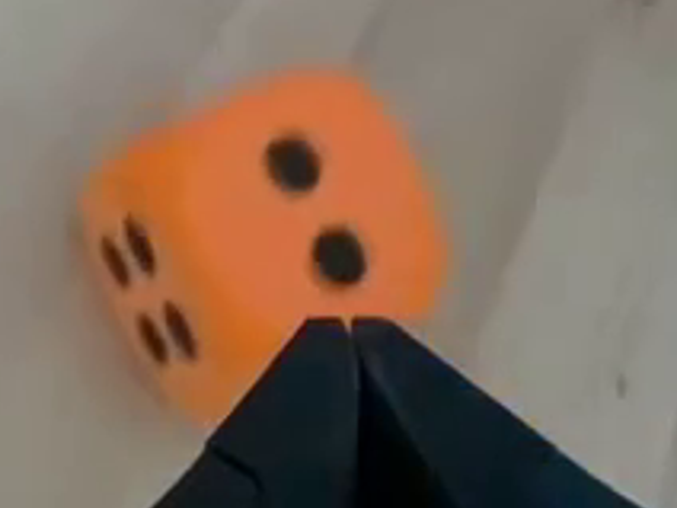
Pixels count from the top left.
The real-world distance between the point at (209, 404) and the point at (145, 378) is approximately 1.3 inches.
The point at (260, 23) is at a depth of 14.3 inches.
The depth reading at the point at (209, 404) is 11.7 inches.
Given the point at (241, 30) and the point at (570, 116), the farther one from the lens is the point at (570, 116).
